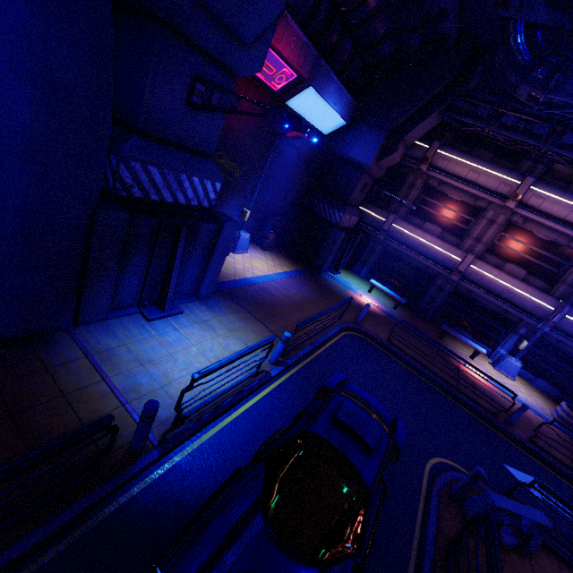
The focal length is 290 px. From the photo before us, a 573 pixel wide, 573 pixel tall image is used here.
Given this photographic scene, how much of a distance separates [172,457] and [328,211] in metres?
14.7

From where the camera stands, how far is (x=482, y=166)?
51.4ft

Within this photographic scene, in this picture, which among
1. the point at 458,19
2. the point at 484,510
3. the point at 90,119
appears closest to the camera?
the point at 90,119

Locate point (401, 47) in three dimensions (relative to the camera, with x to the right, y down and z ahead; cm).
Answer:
(552, -1144, 1374)

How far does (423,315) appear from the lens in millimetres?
18875

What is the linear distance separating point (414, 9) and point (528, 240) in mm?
12842

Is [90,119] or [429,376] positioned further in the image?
[429,376]

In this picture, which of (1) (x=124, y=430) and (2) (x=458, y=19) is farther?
(2) (x=458, y=19)

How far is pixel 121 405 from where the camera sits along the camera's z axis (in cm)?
529

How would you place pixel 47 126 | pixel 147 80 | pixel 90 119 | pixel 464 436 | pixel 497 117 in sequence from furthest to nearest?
pixel 497 117 > pixel 464 436 > pixel 147 80 > pixel 90 119 > pixel 47 126

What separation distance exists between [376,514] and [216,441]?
10.2 feet

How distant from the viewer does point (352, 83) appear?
46.8ft

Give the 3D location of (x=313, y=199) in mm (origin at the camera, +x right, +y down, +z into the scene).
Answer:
(1652, -5280, 17328)

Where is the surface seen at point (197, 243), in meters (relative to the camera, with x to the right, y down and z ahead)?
(-2.49, -1.21, 8.01)

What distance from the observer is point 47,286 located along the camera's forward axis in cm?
537

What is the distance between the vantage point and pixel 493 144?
1627 centimetres

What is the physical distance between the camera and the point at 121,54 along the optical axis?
5.83 metres

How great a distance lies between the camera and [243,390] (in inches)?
269

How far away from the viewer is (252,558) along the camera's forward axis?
133 inches

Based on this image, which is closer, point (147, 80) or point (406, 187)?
point (147, 80)

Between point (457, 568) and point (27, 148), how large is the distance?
31.8 ft

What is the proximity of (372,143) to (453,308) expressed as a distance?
11.3m

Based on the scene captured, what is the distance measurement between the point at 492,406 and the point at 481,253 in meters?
9.14
